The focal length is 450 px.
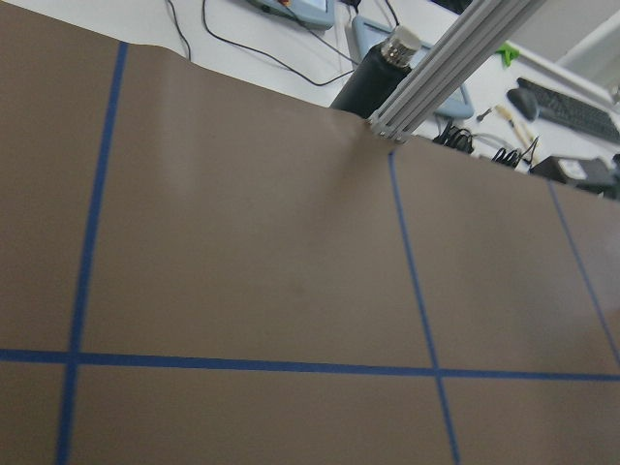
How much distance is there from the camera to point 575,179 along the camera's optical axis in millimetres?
1044

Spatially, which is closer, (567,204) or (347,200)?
(347,200)

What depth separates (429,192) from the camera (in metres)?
0.711

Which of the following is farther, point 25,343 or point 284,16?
point 284,16

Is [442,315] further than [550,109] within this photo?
No

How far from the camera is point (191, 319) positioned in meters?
0.447

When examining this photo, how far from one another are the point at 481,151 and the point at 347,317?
2.215 feet

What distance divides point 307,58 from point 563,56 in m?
1.876

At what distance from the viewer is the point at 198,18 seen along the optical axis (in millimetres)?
804

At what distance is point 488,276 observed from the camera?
68.3cm

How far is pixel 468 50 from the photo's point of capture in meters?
0.577

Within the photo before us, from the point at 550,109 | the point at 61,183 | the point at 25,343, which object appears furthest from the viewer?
the point at 550,109

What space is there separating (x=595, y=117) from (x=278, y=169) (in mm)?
1291

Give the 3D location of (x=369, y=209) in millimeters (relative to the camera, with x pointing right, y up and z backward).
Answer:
(83, 36, -631)

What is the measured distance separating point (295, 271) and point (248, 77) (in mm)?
428

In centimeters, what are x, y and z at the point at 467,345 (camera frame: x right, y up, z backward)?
(20.9, -14.7, -60.0)

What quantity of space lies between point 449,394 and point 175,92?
505mm

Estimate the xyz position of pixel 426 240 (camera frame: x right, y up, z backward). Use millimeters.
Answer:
(169, -8, -656)

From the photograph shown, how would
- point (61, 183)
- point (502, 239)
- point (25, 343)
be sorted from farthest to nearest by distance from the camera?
point (502, 239) > point (61, 183) > point (25, 343)

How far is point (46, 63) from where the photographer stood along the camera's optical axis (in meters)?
0.501

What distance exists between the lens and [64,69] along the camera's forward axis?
0.509 meters

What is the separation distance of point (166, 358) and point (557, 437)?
0.519 m

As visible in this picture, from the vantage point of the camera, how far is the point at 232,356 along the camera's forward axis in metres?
0.449
